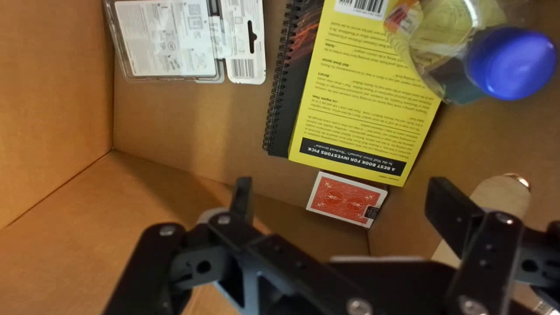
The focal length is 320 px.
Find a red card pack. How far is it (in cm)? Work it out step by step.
Pixel: (345, 198)
Endpoints: (312, 188), (380, 208)
Size in the image = √((380 − 312)² + (208 − 188)²) = 71 px
Actual size ≈ 9.3 cm
Depth = focal length × actual size / size in the image = 320 × 9.3 / 71 = 41.9 cm
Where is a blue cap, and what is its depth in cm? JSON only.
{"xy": [509, 63], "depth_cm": 13.9}
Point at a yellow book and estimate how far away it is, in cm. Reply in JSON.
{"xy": [363, 110], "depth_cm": 34.0}
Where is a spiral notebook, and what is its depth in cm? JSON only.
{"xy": [282, 131], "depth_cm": 40.0}
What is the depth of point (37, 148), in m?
0.321
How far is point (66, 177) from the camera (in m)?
0.379
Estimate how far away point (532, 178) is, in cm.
18.6
